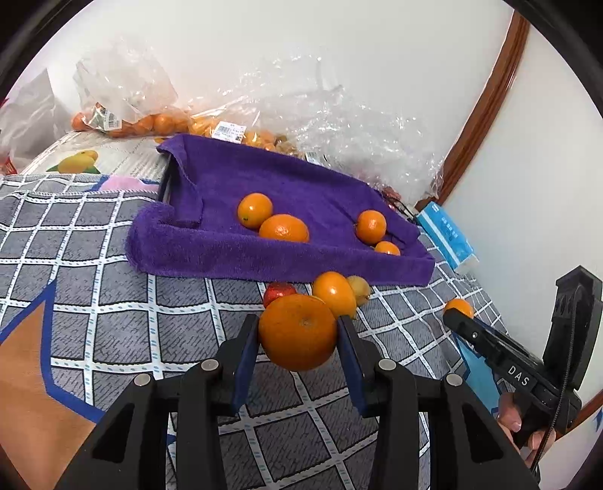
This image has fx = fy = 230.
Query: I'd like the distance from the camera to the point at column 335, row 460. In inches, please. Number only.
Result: 4
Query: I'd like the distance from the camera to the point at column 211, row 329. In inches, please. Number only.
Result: 5
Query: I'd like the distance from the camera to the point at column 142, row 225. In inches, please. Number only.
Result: 5
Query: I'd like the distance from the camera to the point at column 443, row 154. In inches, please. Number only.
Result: 23
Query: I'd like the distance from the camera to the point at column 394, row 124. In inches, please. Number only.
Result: 12
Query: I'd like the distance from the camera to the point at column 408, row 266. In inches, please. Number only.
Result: 10
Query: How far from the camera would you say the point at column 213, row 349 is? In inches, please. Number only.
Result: 5
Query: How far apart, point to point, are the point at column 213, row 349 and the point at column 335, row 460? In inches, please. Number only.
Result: 4
